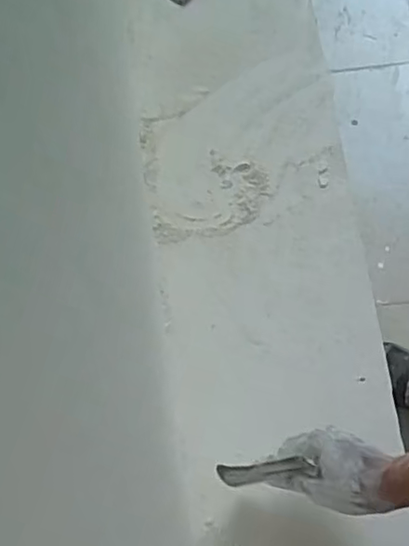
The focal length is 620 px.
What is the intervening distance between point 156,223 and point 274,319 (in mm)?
198

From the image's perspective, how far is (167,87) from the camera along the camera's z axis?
884 mm

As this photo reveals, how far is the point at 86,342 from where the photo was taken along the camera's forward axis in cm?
77.7

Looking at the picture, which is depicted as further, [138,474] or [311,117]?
[311,117]

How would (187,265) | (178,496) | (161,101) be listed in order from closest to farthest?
(178,496) → (187,265) → (161,101)

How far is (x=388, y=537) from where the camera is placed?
0.661 meters

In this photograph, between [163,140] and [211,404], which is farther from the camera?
[163,140]

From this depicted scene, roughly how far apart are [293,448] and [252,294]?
225 millimetres

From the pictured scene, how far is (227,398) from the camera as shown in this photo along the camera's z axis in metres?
0.754

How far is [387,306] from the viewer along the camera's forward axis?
1335 millimetres

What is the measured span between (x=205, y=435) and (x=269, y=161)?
0.361m

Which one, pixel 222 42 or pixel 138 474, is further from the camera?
pixel 222 42

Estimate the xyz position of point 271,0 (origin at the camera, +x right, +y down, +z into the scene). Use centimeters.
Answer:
(10.0, -40.7, 89.9)

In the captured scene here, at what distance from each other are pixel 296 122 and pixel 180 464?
1.513 ft

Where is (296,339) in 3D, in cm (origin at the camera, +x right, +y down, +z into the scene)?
(11.2, 8.1, 75.9)

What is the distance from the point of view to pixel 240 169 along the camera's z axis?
82.8 cm

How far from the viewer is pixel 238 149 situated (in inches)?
32.83

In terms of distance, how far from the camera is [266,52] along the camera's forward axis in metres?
0.889

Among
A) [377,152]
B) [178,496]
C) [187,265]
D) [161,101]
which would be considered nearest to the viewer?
[178,496]

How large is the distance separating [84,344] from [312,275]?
0.960 ft

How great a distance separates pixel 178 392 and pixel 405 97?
42.56 inches

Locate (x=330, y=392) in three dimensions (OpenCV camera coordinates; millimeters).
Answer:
(151, 142, 744)

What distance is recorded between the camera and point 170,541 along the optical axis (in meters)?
0.702
